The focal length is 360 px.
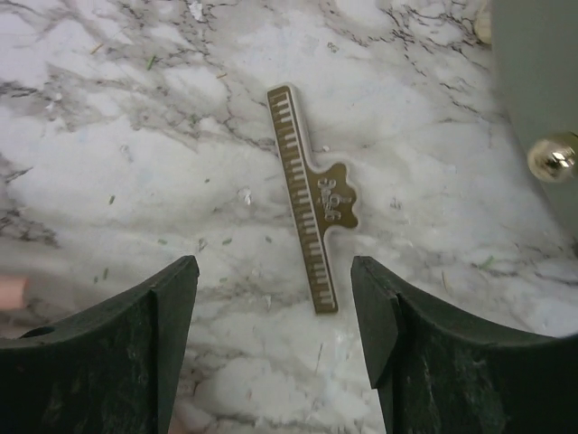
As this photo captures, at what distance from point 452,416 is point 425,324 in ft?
0.060

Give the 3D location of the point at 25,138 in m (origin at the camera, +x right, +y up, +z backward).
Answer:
(-0.183, 0.055, -0.243)

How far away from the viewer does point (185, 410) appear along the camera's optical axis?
254mm

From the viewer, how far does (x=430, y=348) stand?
7.2 centimetres

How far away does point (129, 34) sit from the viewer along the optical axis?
0.756 ft

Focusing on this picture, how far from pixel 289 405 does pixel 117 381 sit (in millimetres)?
198

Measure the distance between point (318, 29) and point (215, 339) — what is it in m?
0.216

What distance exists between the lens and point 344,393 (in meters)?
0.244

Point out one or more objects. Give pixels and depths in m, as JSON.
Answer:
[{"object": "brass piano-key strip", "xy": [312, 199], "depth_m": 0.220}]

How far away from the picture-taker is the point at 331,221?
0.217 m

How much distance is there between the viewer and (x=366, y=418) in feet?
0.801

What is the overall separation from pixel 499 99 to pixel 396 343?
0.193 m

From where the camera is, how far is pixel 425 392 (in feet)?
0.246

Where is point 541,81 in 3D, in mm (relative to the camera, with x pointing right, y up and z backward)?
(116, 63, -162)

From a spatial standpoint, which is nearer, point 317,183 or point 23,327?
point 317,183

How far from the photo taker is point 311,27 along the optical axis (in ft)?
0.728

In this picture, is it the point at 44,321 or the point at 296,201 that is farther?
the point at 44,321

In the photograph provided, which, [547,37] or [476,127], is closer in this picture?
[547,37]
